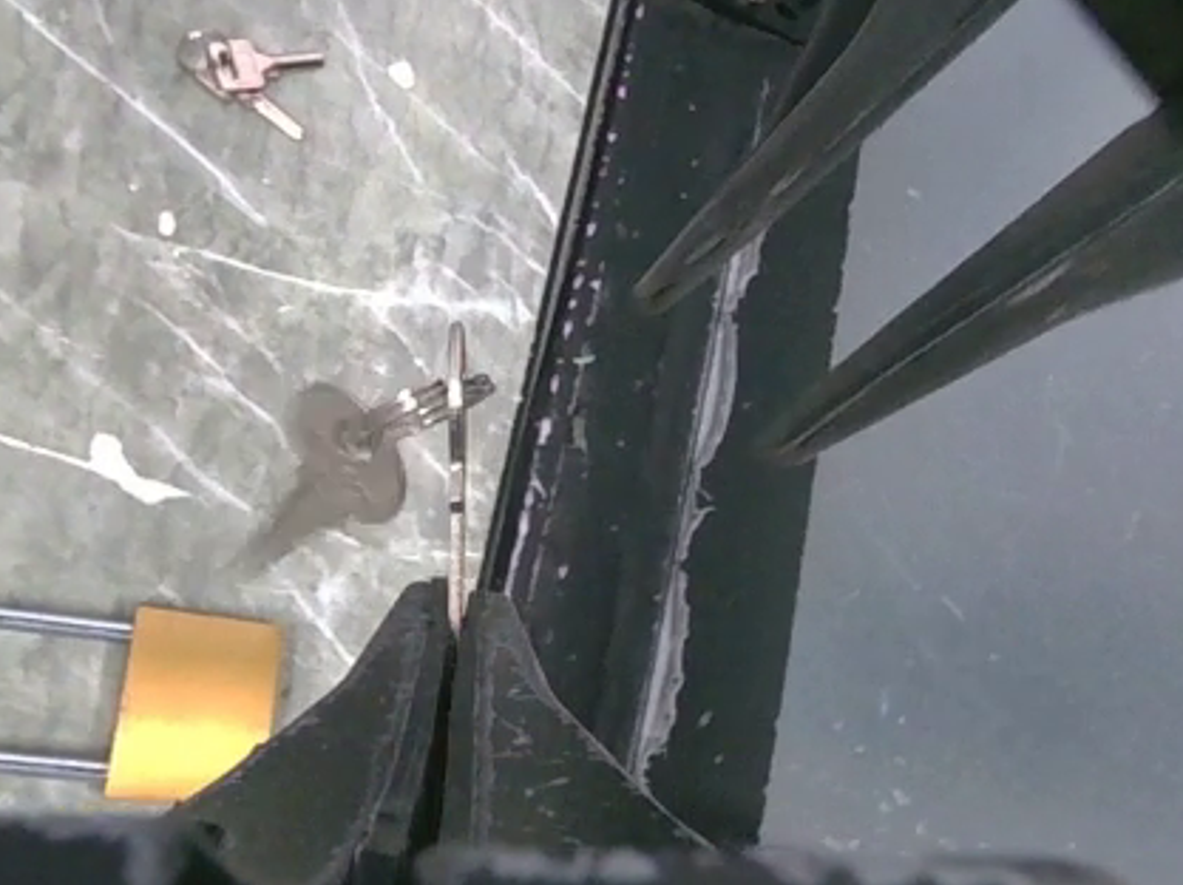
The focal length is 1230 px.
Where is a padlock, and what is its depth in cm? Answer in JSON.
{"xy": [205, 662], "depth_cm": 36.5}
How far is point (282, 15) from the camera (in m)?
0.430
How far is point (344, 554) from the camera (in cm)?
40.6
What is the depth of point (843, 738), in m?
0.469
